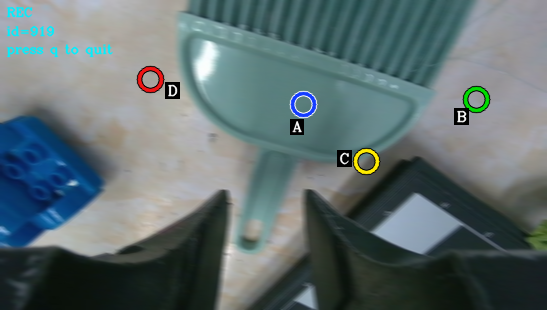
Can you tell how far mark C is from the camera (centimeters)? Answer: 15.8 cm.
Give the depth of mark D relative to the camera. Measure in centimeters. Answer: 14.1 cm.
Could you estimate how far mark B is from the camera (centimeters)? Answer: 13.8 cm.
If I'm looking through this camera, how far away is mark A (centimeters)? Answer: 14.2 cm.
